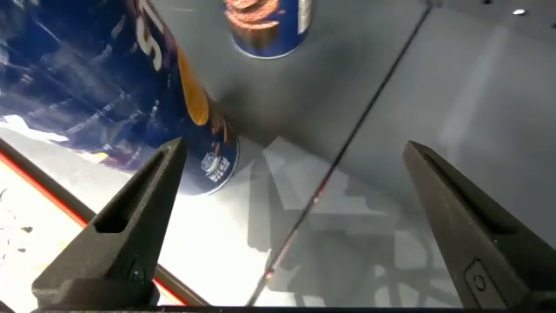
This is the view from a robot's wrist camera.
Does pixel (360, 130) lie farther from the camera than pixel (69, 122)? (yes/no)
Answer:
yes
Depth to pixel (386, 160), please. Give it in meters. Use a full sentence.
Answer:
In this image, the depth of pixel (386, 160) is roughly 0.209 m.
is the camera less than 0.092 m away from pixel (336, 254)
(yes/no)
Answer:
no
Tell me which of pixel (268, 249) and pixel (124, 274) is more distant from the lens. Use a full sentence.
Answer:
Measured from the camera, the farther of pixel (268, 249) and pixel (124, 274) is pixel (268, 249).
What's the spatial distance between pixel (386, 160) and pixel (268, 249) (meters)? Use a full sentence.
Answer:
The 3D distance between pixel (386, 160) and pixel (268, 249) comes to 0.106 m.
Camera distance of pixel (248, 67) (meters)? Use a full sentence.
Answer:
Looking through the camera, pixel (248, 67) is about 0.249 m away.
